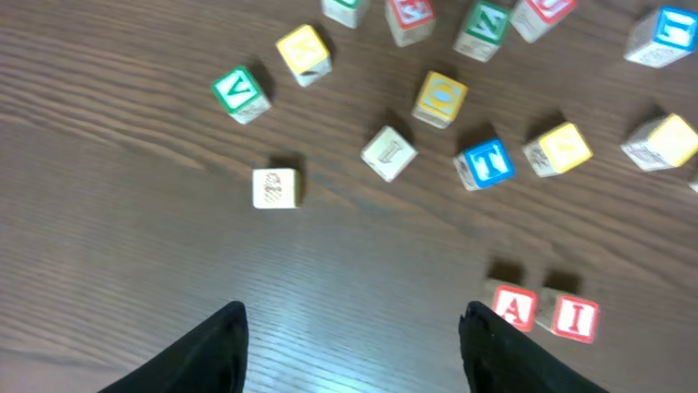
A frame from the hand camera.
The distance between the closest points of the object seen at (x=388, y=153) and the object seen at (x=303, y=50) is 7cm.
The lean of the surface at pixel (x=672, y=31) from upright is 88°.
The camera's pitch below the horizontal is 87°.
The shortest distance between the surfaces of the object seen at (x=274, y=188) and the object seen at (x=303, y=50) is 7cm.
